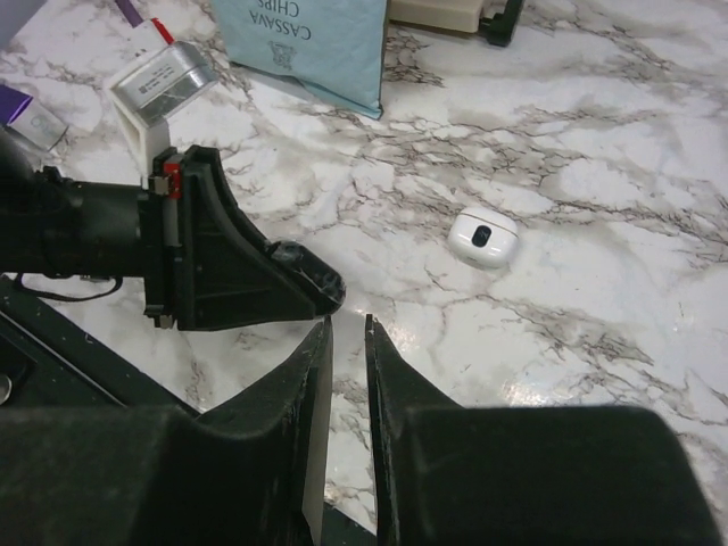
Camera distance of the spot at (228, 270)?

about 10.5 inches

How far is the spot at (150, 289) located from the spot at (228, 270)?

about 1.7 inches

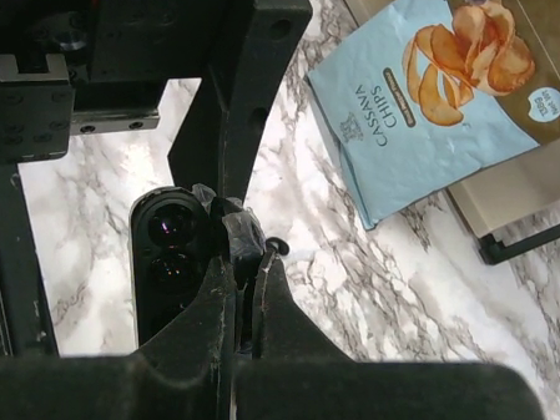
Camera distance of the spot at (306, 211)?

about 20.1 inches

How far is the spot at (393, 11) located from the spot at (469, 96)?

about 4.3 inches

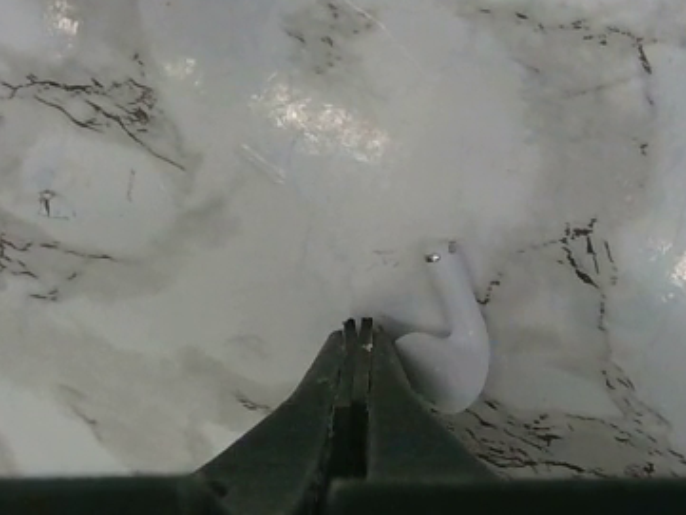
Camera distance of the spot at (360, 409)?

about 4.1 inches

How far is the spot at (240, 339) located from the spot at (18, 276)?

about 2.1 inches

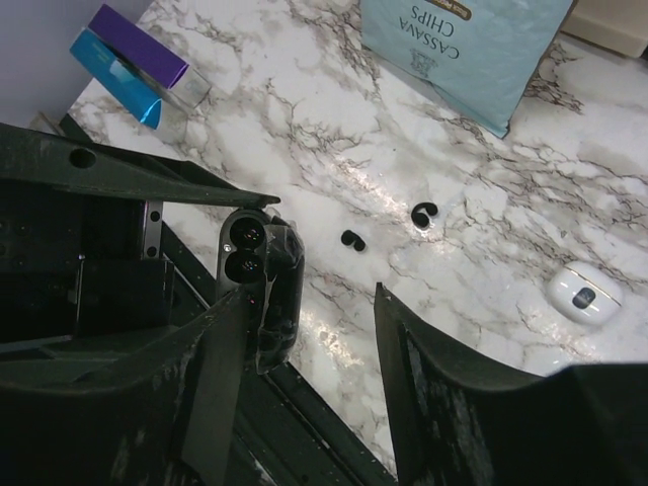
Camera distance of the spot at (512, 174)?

about 15.1 inches

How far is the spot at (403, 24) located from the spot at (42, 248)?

about 13.3 inches

